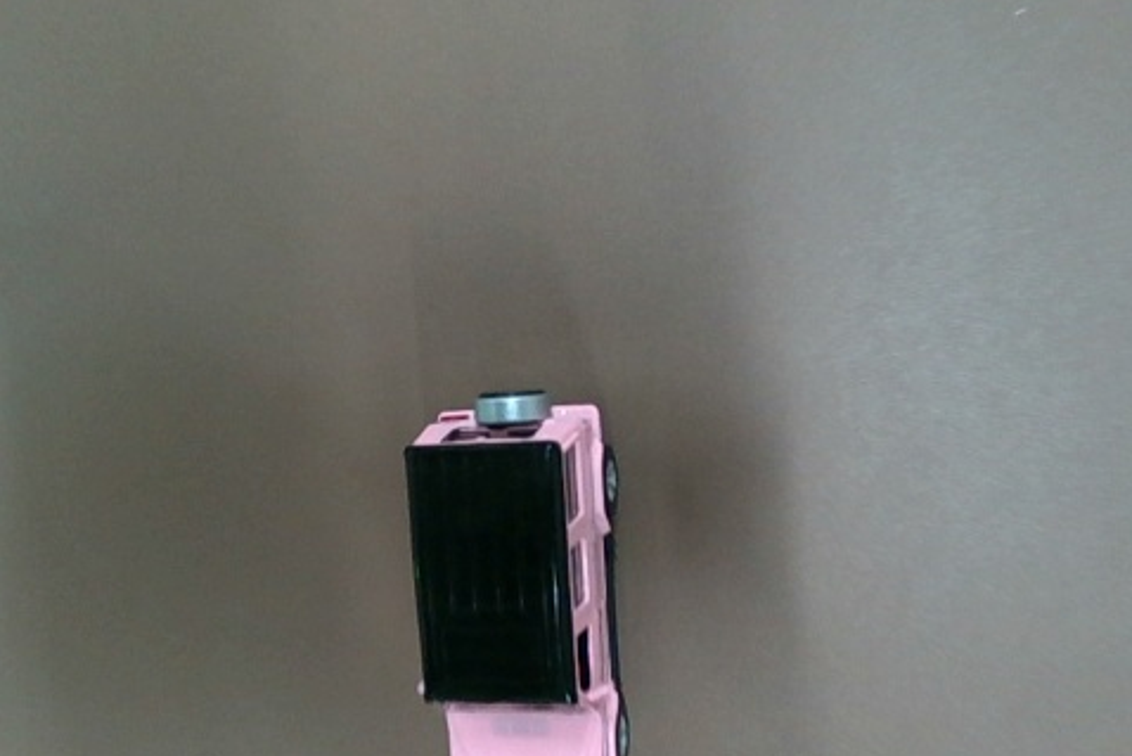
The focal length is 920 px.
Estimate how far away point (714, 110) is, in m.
0.263
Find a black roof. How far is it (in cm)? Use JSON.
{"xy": [484, 501], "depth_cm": 23.6}
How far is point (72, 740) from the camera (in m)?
0.334
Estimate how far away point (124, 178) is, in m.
0.303
